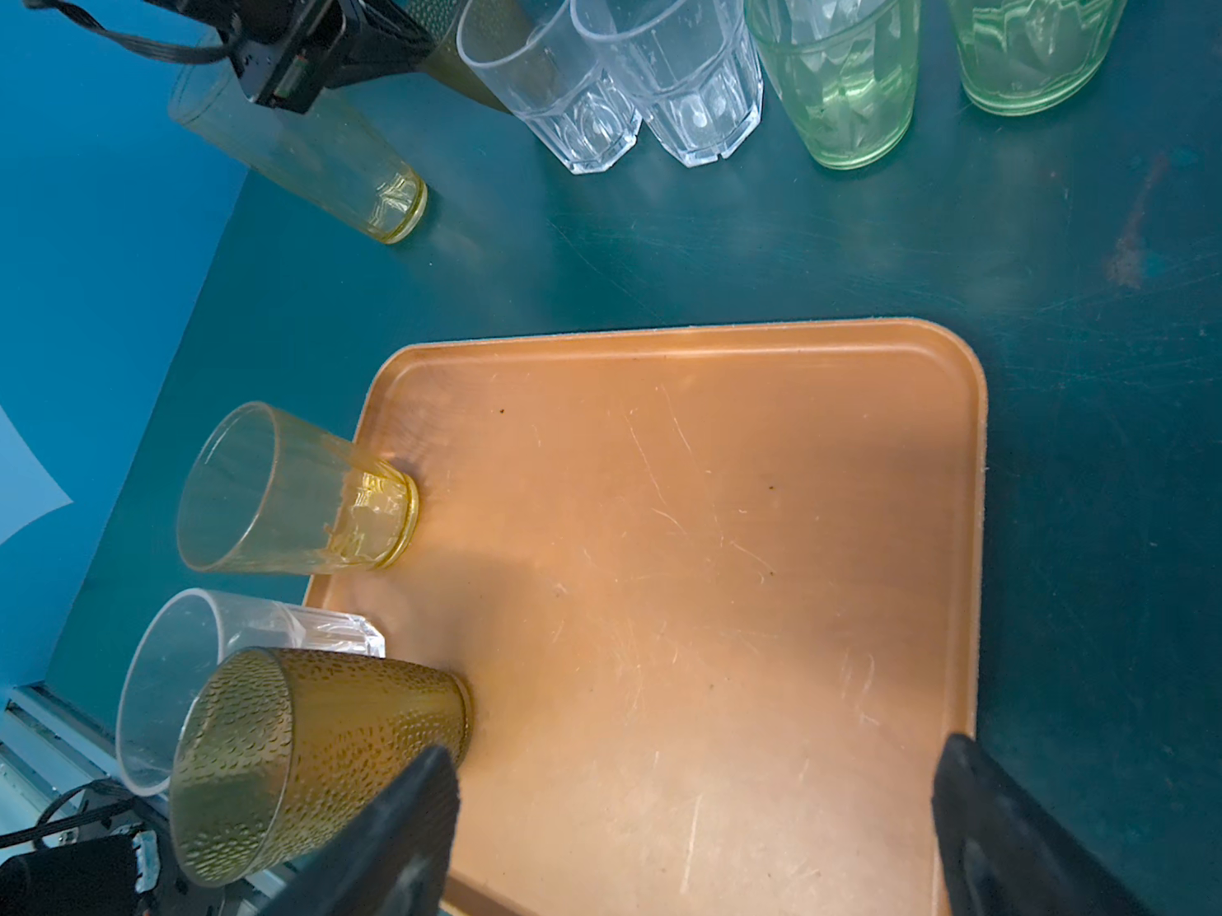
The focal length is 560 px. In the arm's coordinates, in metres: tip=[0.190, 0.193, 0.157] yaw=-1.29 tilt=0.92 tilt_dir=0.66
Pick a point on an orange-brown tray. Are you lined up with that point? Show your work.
Orange-brown tray: pixel (699, 529)
Going straight down, the gripper lands at: (835, 718)
Gap right in the image ≈ -0.055 m
Gap up in the image ≈ 0.076 m
Image right, in the arm's axes = (cos(yaw), sin(yaw)) = (cos(-1.29), sin(-1.29)) = (0.277, -0.961)
Image up, in the arm's axes = (-sin(yaw), cos(yaw)) = (0.961, 0.277)
Move = gap right · image right + gap up · image up = -0.055 · (0.277, -0.961) + 0.076 · (0.961, 0.277) = (0.058, 0.074) m
Goal = tip + move = (0.190, 0.193) + (0.058, 0.074) = (0.248, 0.267) m
Length of the move = √(0.058² + 0.074²) = 0.094 m
Lined up (within 0.02 m)? 0.094 ≥ 0.02, so no
